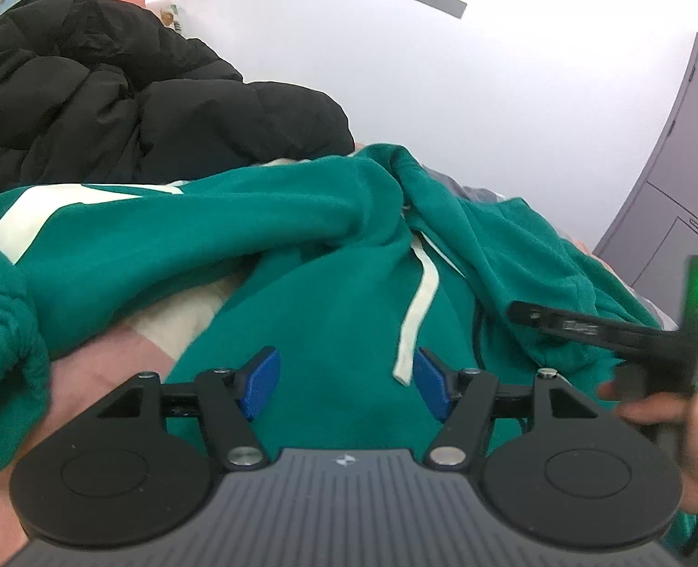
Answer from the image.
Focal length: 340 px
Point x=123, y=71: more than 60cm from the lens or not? no
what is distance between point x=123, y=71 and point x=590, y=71 176.8cm
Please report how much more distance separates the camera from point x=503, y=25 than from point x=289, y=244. 80.8cm
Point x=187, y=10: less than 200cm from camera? yes
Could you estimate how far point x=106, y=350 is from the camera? 14.5cm
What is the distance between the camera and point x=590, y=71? 106.6cm
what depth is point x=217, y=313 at 19.4cm
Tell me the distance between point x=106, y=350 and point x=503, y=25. 166.6cm
